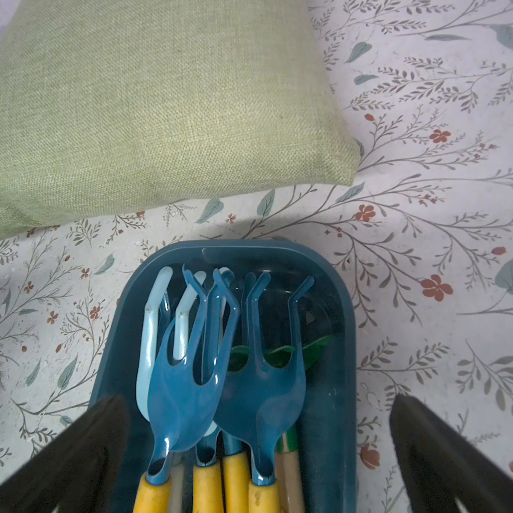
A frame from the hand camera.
the dark teal storage box @ (325, 426) side-to-side offset: 5 centimeters to the right
fingertip plane to the dark teal storage box @ (325, 426): 6 centimeters
